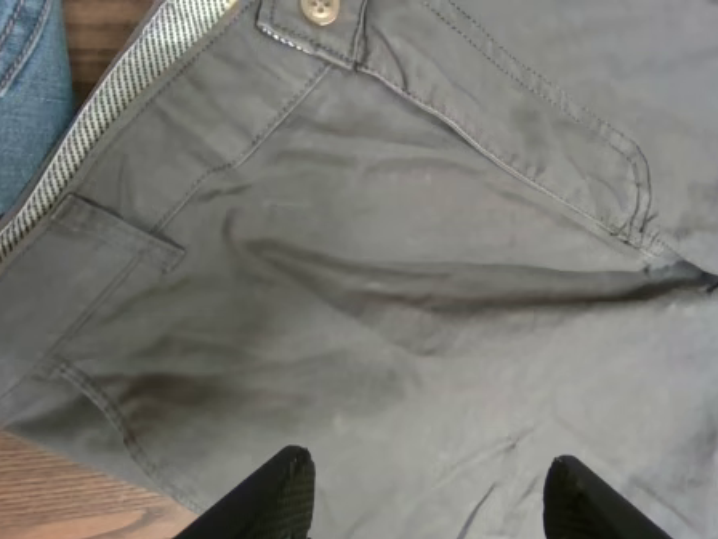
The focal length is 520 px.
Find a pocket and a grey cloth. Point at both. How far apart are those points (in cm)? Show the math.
Pocket: pixel (84, 249), depth ≈ 21.1 cm
Grey cloth: pixel (372, 259), depth ≈ 25.2 cm
Difference in the image plane ≈ 11.4 cm
Depth difference = 25.2 - 21.1 = 4.1 cm
Total distance = √(difference in the image plane² + depth difference²) = √(11.4² + 4.1²) = 12.1 cm
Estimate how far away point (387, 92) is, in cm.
22.7
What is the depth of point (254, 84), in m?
0.210
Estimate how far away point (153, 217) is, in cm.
21.5
